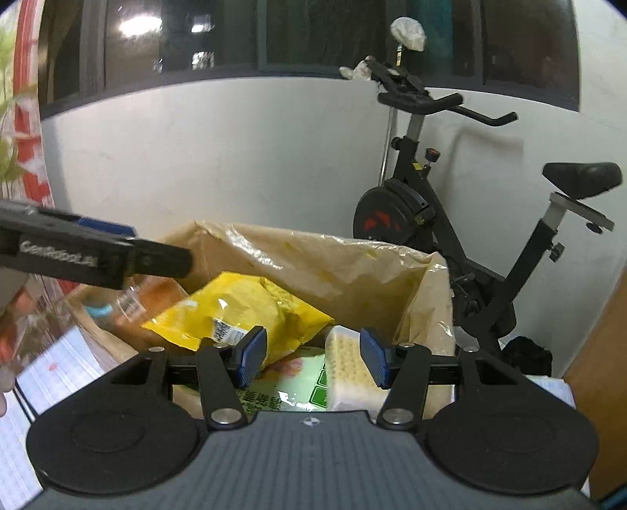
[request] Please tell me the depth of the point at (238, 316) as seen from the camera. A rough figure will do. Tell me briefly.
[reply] The depth of the point at (238, 316) is 20 centimetres.
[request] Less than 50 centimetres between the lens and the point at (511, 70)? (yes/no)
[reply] No
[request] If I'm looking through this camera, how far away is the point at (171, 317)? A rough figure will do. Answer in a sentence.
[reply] From the viewpoint of this photo, the point at (171, 317) is 21 centimetres away.
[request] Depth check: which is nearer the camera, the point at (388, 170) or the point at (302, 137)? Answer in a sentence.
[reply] Between the point at (388, 170) and the point at (302, 137), the lens is nearest to the point at (302, 137).
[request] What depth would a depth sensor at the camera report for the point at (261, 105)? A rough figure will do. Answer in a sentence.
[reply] In camera coordinates, the point at (261, 105) has a depth of 101 centimetres.
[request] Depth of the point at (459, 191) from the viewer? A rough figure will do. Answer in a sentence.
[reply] Seen from the camera, the point at (459, 191) lies at a depth of 109 centimetres.
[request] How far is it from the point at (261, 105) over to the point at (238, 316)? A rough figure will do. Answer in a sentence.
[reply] A straight line from the point at (261, 105) to the point at (238, 316) would be 104 centimetres long.
